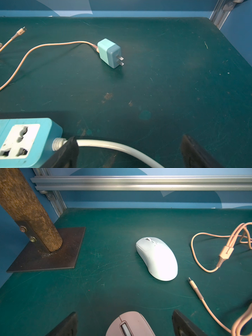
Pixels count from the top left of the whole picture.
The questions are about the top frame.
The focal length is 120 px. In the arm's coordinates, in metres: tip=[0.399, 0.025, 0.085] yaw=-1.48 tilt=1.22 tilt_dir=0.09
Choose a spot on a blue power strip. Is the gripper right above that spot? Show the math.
Blue power strip: pixel (3, 143)
Going straight down, the gripper lands at: (127, 163)
Gap right in the image ≈ -0.141 m
Gap up in the image ≈ 0.011 m
Image right, in the arm's axes = (cos(yaw), sin(yaw)) = (cos(-1.48), sin(-1.48)) = (0.091, -0.996)
Image up, in the arm's axes = (-sin(yaw), cos(yaw)) = (0.996, 0.091)
Move = gap right × image right + gap up × image up = -0.141 × (0.091, -0.996) + 0.011 × (0.996, 0.091) = (-0.002, 0.141) m
Target = tip + move = (0.399, 0.025) + (-0.002, 0.141) = (0.397, 0.166) m
Distance to move = √((-0.002)² + 0.141²) = 0.141 m
Lined up (within 0.02 m)? 0.141 ≥ 0.02, so no
